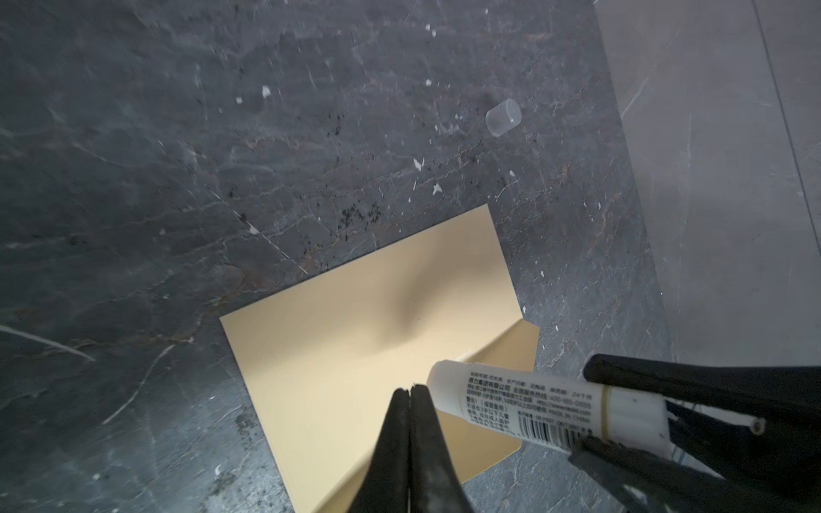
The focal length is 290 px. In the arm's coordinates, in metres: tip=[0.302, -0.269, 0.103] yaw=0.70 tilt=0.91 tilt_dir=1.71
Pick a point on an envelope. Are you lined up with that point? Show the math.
Envelope: at (355, 333)
Where the gripper would land if lowered vertically: (322, 374)
Error right in the image ≈ 0.018 m
Error up in the image ≈ 0.020 m
Image right, in the arm's axes = (cos(yaw), sin(yaw)) = (cos(0.70), sin(0.70)) = (0.765, 0.644)
Image up, in the arm's axes = (-sin(yaw), cos(yaw)) = (-0.644, 0.765)
Move = error right × image right + error up × image up = 0.018 × (0.765, 0.644) + 0.020 × (-0.644, 0.765) = (0.001, 0.027) m
New position = tip + move = (0.302, -0.269) + (0.001, 0.027) = (0.303, -0.242) m
Length of the move = √(0.001² + 0.027²) = 0.027 m
Lined up (within 0.02 m)? 0.027 ≥ 0.02, so no
